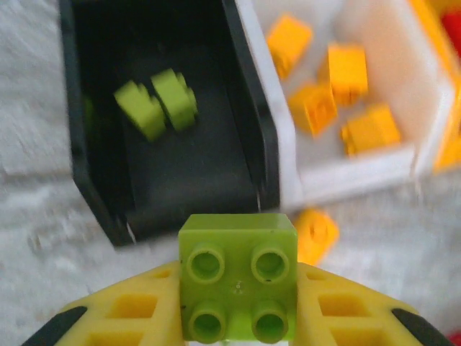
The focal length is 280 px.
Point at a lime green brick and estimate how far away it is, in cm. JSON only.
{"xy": [142, 109], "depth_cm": 22.0}
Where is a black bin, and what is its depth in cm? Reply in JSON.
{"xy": [141, 187], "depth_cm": 23.5}
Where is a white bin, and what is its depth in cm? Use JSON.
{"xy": [407, 78], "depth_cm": 20.3}
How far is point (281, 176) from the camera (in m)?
0.188
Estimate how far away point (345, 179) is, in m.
0.205
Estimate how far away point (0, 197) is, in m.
0.232
